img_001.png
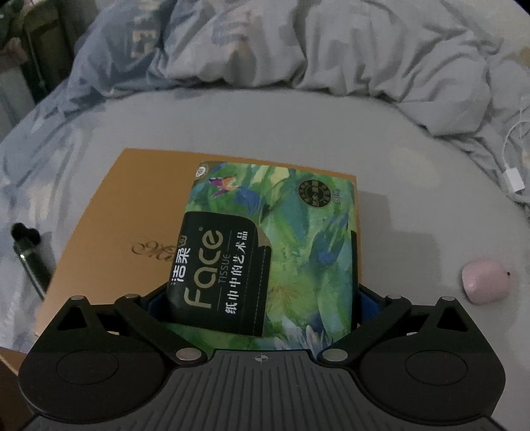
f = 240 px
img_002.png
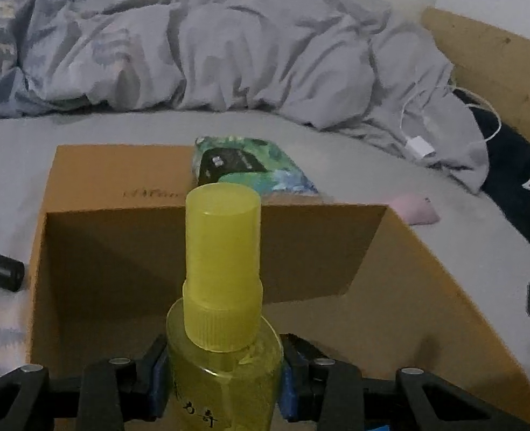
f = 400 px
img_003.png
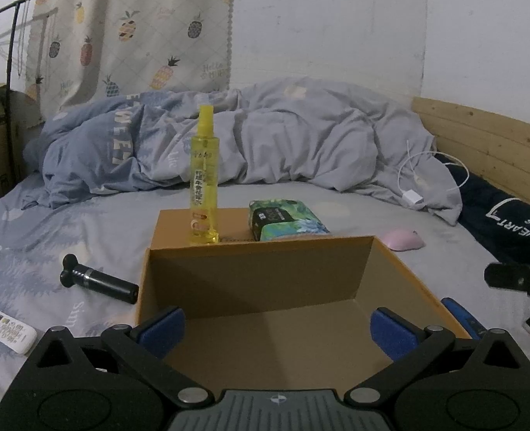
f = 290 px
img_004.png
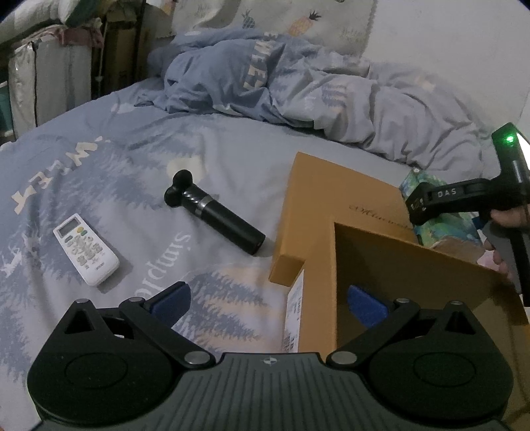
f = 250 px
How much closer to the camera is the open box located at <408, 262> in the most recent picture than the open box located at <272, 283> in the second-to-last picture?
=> 6.1in.
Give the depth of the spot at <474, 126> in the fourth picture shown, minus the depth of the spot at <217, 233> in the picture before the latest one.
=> 8.3in.
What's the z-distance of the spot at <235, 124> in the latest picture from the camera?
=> About 23.1in.
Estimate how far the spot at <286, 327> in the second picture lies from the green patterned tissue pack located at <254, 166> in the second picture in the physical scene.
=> About 6.2in.
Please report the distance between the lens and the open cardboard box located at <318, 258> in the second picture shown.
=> About 14.3in.
